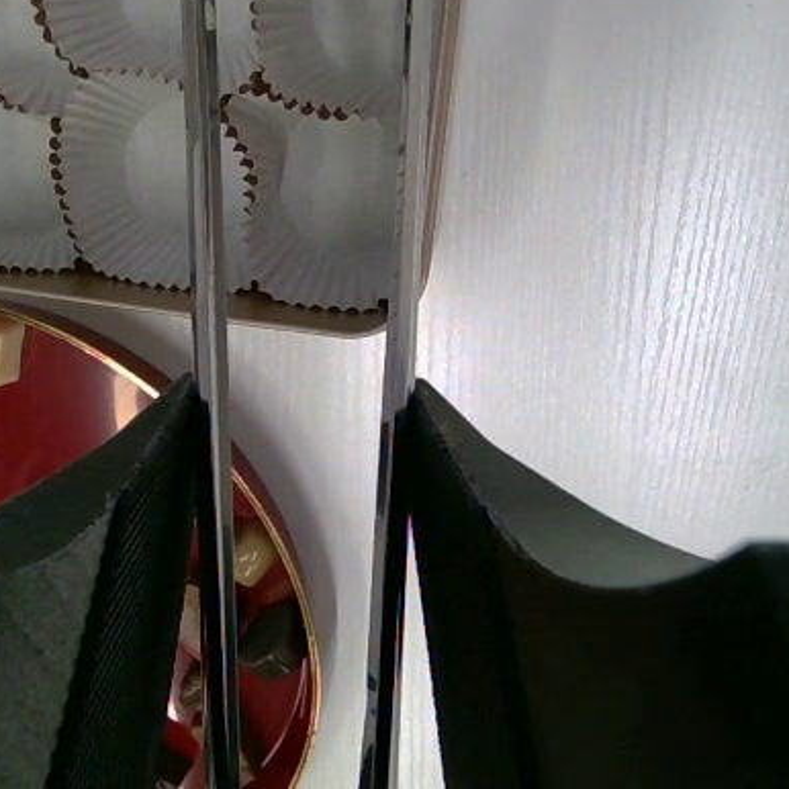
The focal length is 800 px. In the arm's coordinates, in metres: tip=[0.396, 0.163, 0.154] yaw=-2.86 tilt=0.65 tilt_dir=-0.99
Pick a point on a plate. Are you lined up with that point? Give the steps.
Plate: at (80, 389)
Going straight down, the gripper lands at: (389, 260)
Gap right in the image ≈ -0.123 m
Gap up in the image ≈ -0.061 m
Image right, in the arm's axes = (cos(yaw), sin(yaw)) = (cos(-2.86), sin(-2.86)) = (-0.961, -0.278)
Image up, in the arm's axes = (-sin(yaw), cos(yaw)) = (0.278, -0.961)
Move = gap right × image right + gap up × image up = -0.123 × (-0.961, -0.278) + (-0.061) × (0.278, -0.961) = (0.101, 0.093) m
Goal = tip + move = (0.396, 0.163) + (0.101, 0.093) = (0.497, 0.256) m
Distance to move = √(0.101² + 0.093²) = 0.137 m
Lined up (within 0.02 m)? 0.137 ≥ 0.02, so no
